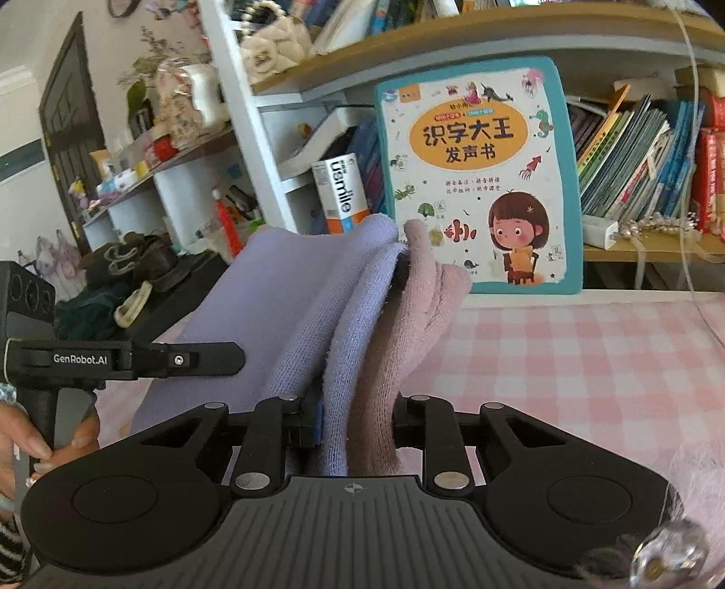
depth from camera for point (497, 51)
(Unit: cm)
33.4 centimetres
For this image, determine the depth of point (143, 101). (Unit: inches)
34.6 inches
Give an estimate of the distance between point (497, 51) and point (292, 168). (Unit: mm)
353 millimetres
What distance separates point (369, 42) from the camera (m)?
0.319 metres
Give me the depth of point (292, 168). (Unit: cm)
48.8 centimetres
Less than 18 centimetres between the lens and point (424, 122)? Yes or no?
No
